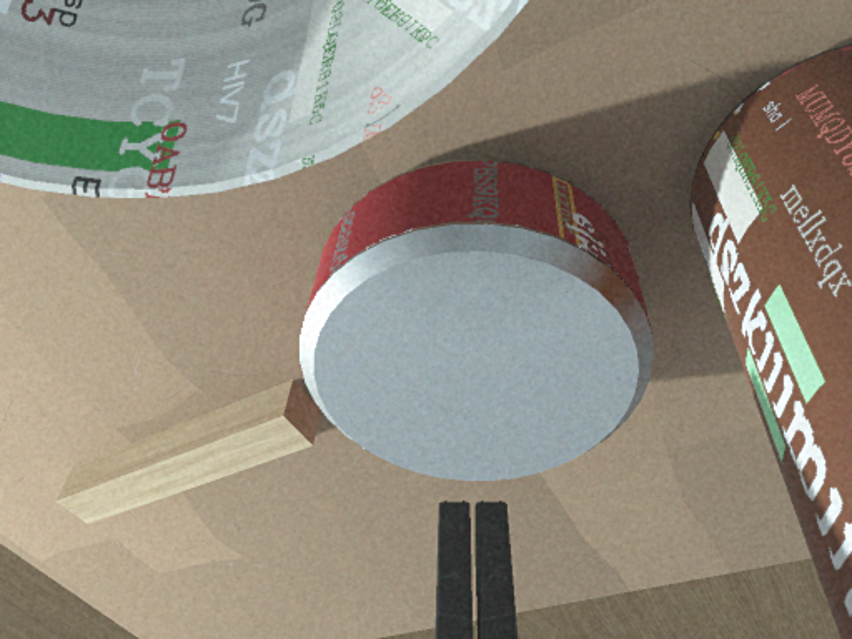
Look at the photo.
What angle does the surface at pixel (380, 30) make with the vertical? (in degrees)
32°
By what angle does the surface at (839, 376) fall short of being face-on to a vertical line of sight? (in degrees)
90°
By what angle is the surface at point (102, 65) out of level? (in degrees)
57°
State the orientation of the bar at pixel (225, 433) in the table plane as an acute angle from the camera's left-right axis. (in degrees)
30°
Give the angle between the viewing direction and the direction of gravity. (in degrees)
41°
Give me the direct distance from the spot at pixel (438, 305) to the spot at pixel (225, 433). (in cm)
10 cm
